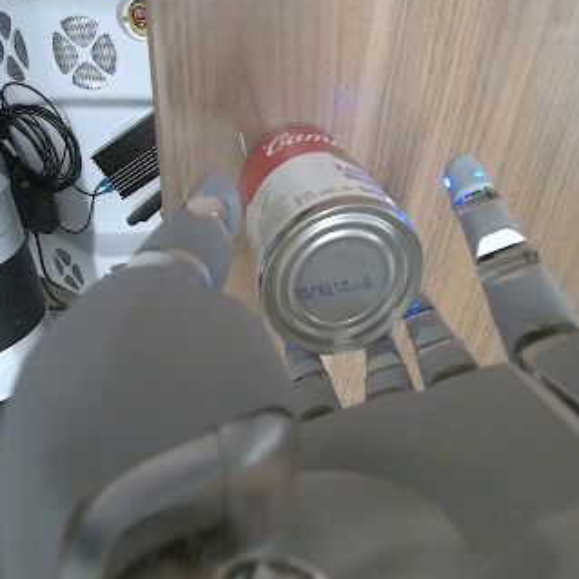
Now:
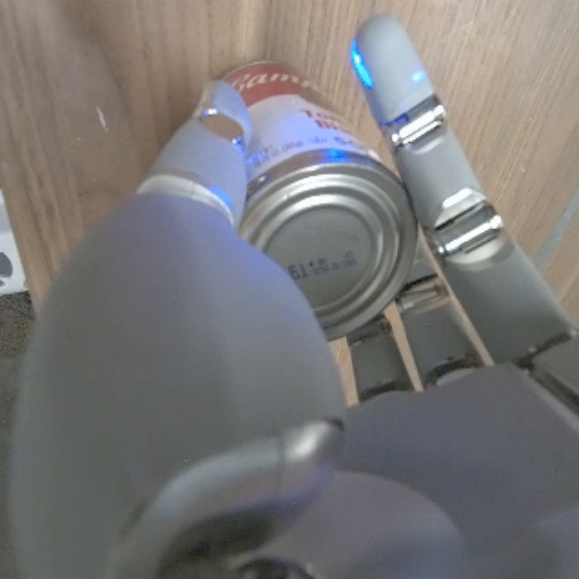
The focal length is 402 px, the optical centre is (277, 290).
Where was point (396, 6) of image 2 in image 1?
[522, 39]
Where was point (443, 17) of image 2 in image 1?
[576, 46]
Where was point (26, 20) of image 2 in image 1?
[197, 66]
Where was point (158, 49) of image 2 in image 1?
[294, 86]
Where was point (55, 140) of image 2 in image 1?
[205, 159]
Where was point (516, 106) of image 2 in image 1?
out of view
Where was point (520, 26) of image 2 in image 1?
out of view
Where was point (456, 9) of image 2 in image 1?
out of view
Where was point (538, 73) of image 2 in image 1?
out of view
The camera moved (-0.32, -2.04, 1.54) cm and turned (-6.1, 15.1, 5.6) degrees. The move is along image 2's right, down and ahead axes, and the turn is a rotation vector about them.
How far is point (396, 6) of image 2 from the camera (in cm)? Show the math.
Same point in image 1: (522, 39)
Lens distortion: small, but non-square pixels can throw off triangulation
Depth by eye ≈ 20.9 cm
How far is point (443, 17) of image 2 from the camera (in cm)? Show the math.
Same point in image 1: (576, 46)
Lens distortion: small, but non-square pixels can throw off triangulation
Depth by eye ≈ 22.3 cm
